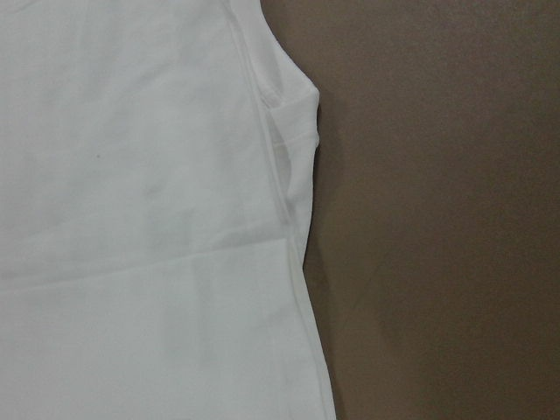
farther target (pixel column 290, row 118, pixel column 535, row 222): pixel column 290, row 118
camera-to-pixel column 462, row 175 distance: 20 cm
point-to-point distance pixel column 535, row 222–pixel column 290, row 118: 13 cm
